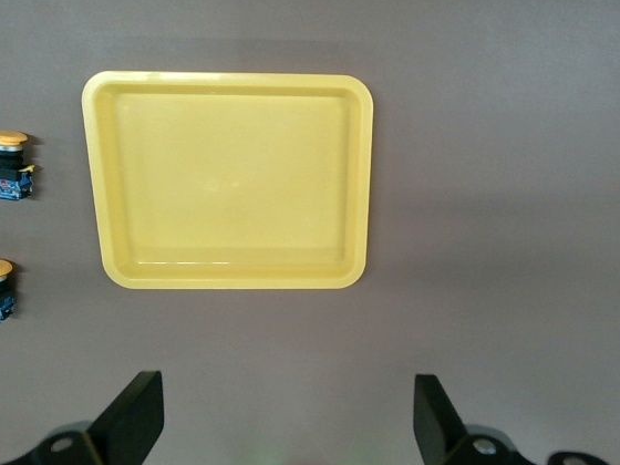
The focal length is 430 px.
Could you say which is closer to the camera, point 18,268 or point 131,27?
point 131,27

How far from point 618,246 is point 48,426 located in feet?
2.85

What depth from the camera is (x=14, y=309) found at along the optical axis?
593 mm

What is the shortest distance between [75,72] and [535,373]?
74.9 centimetres

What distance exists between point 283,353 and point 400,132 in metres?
0.35

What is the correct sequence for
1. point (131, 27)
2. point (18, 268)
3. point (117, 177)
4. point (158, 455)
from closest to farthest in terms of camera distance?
point (131, 27) < point (117, 177) < point (18, 268) < point (158, 455)

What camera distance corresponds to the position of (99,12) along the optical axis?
1.600 feet

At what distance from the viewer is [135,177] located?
0.54 meters

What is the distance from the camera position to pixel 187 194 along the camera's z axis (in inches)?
21.62

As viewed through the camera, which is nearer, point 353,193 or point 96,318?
point 353,193

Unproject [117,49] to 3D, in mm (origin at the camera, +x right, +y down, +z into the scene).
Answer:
(-224, -214, 499)

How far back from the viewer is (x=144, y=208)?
1.817ft

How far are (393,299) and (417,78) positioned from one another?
0.965 feet

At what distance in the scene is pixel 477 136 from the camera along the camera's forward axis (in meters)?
0.54

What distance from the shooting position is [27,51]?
49.8 centimetres

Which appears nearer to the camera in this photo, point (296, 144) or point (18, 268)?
point (296, 144)

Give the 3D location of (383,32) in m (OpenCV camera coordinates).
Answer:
(0.087, -0.236, 0.498)

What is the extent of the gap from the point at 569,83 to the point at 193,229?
51.1 centimetres

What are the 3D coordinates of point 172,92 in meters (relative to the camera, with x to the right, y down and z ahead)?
(-0.164, -0.167, 0.511)

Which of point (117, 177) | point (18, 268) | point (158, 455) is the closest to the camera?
point (117, 177)

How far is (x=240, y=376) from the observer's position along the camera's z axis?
2.065 ft

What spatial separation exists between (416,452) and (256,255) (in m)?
0.41

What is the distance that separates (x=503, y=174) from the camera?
55.0 cm
